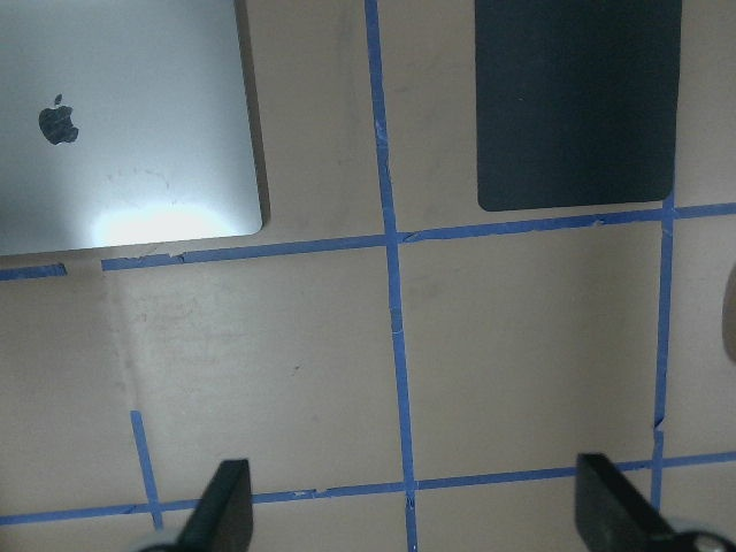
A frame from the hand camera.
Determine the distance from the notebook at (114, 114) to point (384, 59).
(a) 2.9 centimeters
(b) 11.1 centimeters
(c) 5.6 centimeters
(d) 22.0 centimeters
d
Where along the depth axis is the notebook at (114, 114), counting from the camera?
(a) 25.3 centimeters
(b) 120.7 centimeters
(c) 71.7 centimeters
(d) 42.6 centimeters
d
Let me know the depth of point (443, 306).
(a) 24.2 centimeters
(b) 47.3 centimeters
b
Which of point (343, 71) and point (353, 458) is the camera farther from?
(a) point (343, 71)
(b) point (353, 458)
b
